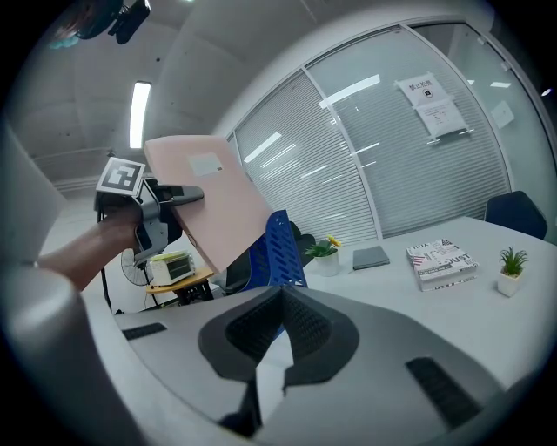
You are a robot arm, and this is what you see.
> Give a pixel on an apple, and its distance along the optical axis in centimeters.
not visible
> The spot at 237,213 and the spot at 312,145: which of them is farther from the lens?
the spot at 312,145
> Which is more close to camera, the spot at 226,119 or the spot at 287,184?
the spot at 287,184
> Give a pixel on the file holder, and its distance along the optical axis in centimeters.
283,248, 36.4 centimetres
